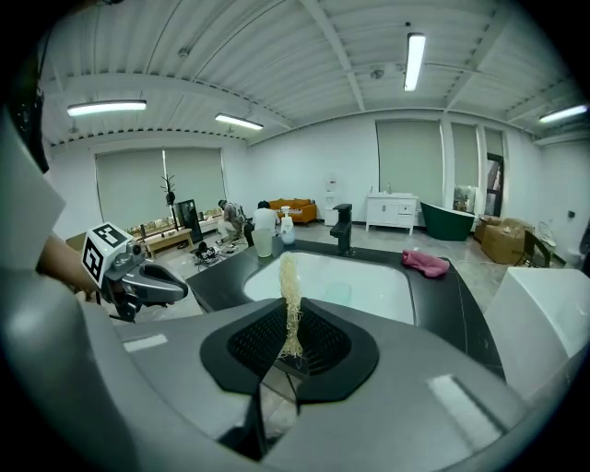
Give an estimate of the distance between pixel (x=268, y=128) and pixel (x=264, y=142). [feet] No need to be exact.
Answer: 2 ft
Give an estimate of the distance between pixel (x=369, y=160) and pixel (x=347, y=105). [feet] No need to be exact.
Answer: 5 ft
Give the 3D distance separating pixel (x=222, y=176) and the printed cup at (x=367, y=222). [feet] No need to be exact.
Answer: No printed cup in this image
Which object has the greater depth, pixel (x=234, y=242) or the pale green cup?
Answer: Pixel (x=234, y=242)
